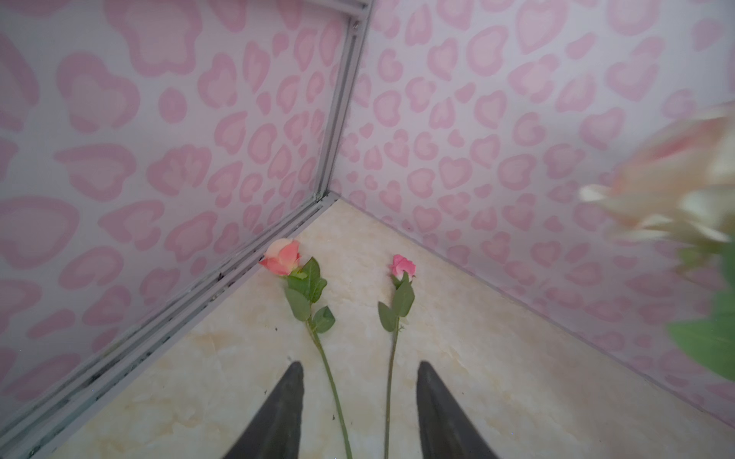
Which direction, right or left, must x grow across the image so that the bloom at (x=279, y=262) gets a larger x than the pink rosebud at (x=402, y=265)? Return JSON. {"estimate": "left"}
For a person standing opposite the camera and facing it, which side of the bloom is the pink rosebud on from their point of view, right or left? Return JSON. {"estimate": "left"}
